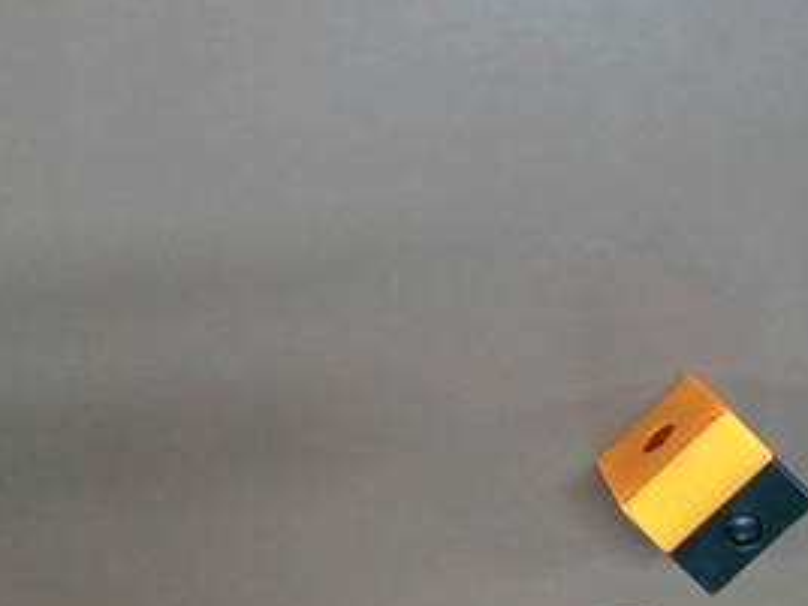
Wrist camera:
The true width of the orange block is 2.8 in.
